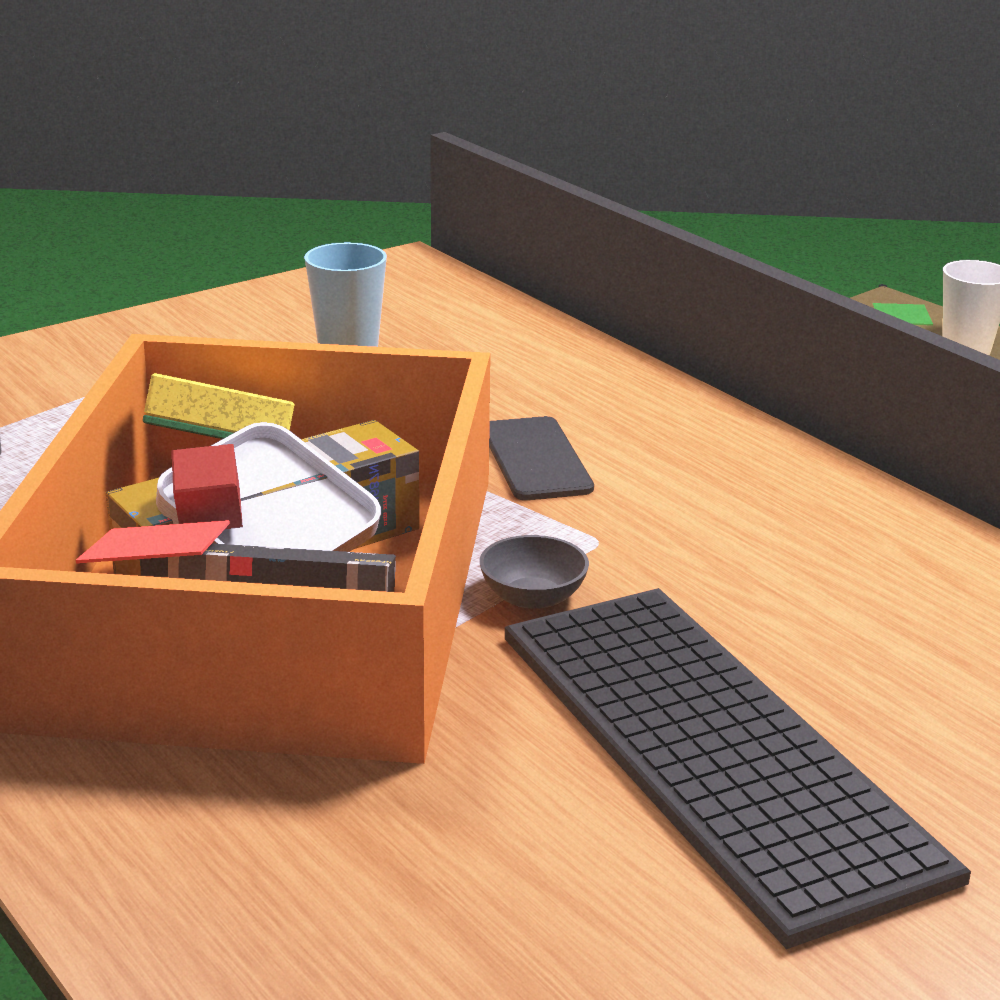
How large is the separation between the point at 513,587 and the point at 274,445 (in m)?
0.223

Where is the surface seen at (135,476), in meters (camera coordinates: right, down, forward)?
(-0.301, -0.019, 1.444)

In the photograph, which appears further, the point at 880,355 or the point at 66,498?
the point at 880,355

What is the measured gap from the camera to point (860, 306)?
154.0 cm

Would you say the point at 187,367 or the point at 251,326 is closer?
the point at 187,367

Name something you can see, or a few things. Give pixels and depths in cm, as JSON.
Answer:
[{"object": "bowl", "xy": [534, 570], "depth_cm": 134.5}, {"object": "keyboard", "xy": [736, 768], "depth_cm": 111.0}]

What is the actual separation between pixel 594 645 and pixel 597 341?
59.5 centimetres

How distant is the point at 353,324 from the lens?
1.657 metres

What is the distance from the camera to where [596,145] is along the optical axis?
4.870 meters

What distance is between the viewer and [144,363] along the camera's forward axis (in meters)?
1.450

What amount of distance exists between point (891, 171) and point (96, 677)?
4.088 metres

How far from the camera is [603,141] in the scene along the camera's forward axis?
486.4 centimetres

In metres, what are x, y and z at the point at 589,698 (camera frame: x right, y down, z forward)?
(0.060, 0.134, 1.179)

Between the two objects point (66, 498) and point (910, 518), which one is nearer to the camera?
point (66, 498)

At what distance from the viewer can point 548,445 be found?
153.6 centimetres

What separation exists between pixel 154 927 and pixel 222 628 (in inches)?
7.70

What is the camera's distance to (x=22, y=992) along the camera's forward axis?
2.203m

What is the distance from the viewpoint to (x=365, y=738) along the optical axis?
3.714ft
